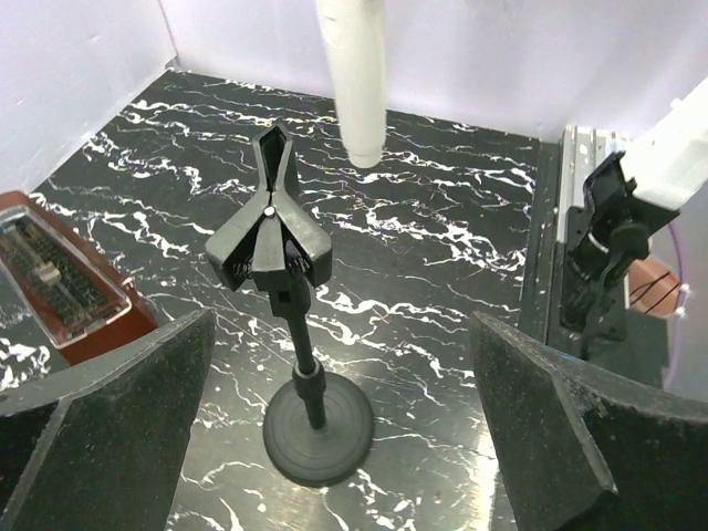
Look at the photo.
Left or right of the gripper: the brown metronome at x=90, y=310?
Left, judging by the image.

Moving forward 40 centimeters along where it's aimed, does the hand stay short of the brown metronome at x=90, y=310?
No.

